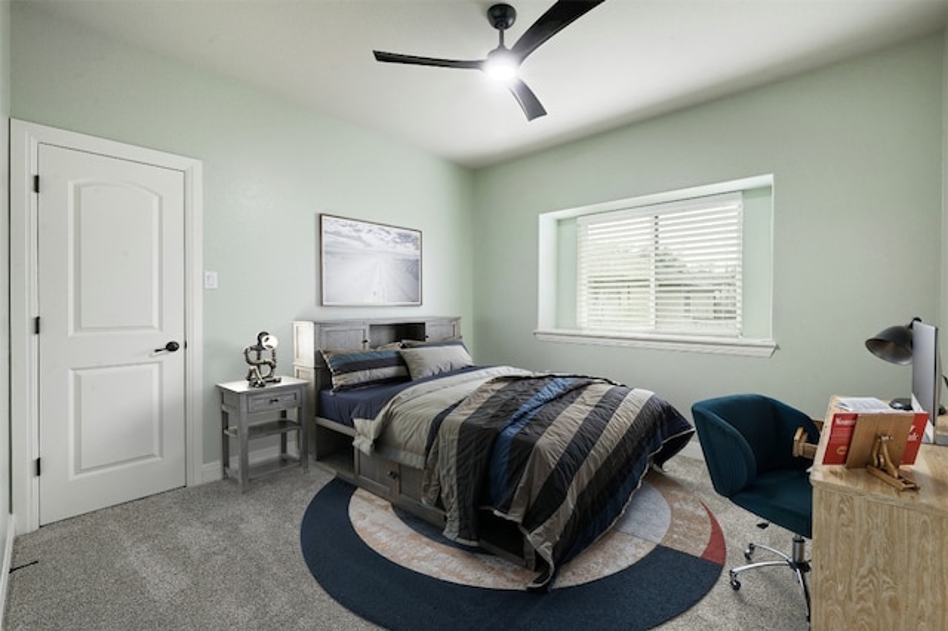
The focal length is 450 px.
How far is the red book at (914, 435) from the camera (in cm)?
143.6
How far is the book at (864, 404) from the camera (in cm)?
187.5
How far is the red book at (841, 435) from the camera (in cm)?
144.8
